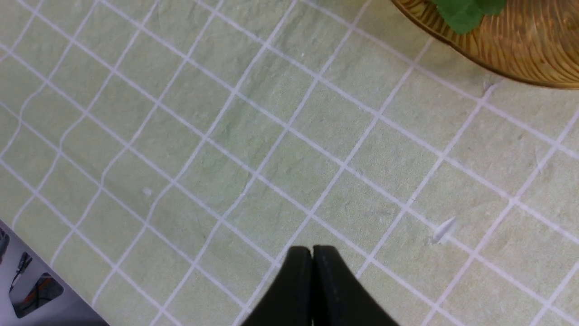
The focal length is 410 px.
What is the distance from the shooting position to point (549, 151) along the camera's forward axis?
24.9cm

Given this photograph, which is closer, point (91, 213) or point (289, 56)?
point (289, 56)

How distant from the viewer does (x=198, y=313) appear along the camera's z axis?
0.964ft

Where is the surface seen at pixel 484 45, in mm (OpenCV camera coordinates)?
(106, -71, 235)

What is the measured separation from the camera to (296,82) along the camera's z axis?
28.8 centimetres

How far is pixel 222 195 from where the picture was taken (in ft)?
0.972

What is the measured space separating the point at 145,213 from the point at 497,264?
0.245 metres

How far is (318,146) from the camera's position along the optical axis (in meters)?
0.283

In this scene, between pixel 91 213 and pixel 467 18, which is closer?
pixel 467 18

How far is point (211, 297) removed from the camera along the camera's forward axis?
29.2 cm

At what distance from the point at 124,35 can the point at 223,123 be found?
11.3cm

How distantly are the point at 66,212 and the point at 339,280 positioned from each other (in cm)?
30.2

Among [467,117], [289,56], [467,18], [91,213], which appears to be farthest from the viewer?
[91,213]

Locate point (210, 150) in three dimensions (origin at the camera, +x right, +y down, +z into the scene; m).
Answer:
(-0.065, -0.015, 0.302)

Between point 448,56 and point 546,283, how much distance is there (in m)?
0.151

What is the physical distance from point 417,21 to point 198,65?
16.0cm

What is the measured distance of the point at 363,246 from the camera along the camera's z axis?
0.271 m

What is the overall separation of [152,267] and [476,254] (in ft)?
0.737

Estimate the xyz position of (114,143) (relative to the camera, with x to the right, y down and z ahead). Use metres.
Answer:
(-0.143, -0.021, 0.321)

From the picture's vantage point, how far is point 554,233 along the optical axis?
24.6cm

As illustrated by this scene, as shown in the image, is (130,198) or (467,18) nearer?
(467,18)

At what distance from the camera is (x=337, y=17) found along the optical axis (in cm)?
28.4

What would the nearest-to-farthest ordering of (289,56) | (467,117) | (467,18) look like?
(467,18) → (467,117) → (289,56)
